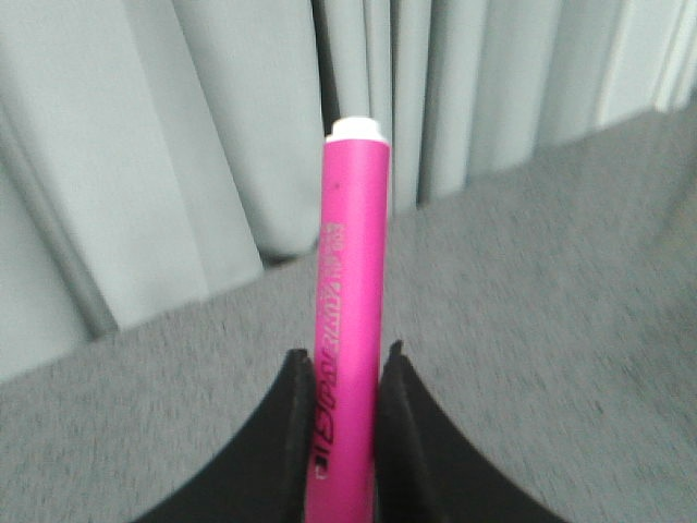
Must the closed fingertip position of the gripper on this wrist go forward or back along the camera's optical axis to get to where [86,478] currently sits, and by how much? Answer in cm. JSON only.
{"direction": "forward", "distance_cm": 19.8}

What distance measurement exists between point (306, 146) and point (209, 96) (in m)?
0.099

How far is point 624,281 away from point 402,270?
185 mm

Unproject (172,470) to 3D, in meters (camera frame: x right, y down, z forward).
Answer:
(-0.104, 0.136, 0.319)

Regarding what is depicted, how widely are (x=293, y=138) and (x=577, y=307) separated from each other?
0.888 feet

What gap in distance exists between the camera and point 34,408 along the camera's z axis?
0.355 m

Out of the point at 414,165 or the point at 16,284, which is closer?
the point at 16,284

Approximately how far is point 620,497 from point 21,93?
40.8 cm

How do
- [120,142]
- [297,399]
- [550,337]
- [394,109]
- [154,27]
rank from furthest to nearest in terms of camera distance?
[394,109], [550,337], [120,142], [154,27], [297,399]

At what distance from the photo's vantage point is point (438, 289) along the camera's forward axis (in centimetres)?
45.0

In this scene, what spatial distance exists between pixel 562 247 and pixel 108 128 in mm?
387

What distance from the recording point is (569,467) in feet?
1.045

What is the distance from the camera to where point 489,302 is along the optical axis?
1.433ft

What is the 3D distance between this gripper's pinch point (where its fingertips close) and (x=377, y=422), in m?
0.016

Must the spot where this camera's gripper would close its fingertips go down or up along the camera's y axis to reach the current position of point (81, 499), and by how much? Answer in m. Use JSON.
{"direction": "down", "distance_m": 0.113}

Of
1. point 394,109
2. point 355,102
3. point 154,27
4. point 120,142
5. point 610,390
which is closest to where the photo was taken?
point 154,27

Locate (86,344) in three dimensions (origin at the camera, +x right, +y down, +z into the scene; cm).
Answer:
(-19.5, 7.8, 40.2)

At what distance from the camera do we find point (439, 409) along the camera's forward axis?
0.293ft

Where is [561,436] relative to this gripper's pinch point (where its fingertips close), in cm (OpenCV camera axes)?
(13.2, 8.9, 21.9)

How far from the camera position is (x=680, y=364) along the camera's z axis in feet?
1.249

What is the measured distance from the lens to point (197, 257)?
41.4 centimetres

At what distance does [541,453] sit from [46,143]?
1.156 ft

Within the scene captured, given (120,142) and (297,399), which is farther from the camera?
(120,142)

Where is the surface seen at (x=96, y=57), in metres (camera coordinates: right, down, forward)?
(-0.143, -0.103, 0.306)

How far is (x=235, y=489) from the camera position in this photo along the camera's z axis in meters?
0.065

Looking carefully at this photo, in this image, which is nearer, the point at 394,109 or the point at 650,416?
the point at 650,416

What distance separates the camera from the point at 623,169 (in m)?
0.609
